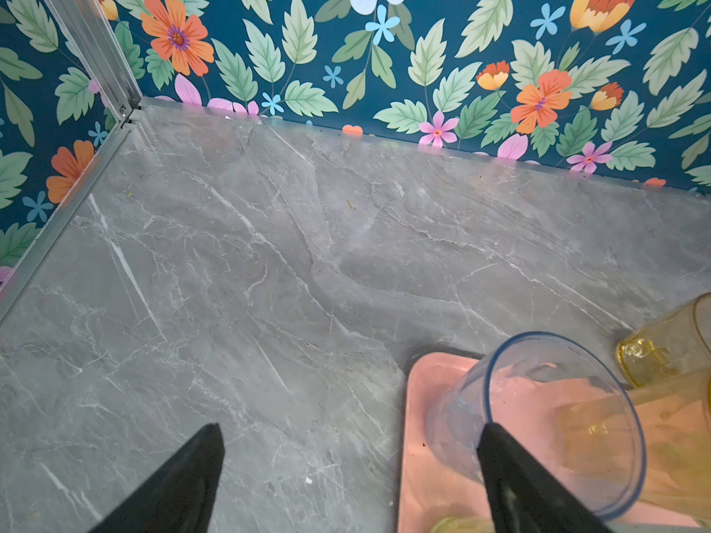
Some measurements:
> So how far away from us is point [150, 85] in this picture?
Point [150, 85] sits about 45.7 cm away.
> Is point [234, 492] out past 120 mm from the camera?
No.
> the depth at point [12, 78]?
The camera is 33.1 cm from point [12, 78].
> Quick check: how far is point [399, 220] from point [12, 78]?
Roughly 45.7 cm.
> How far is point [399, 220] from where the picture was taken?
39.0 cm from the camera.
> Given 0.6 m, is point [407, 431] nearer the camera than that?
Yes.
